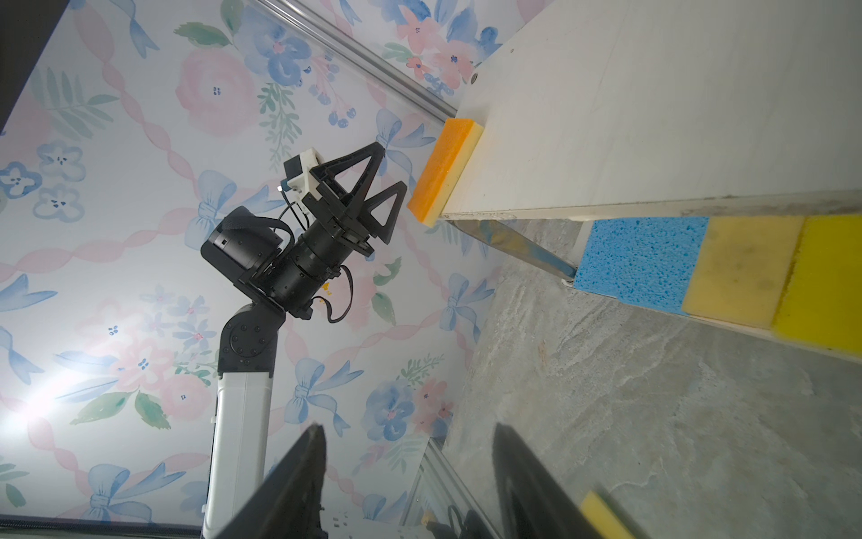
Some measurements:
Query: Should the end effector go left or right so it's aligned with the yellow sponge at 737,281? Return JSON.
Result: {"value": "right"}
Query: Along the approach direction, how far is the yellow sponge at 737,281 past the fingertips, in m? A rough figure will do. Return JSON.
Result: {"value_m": 0.20}
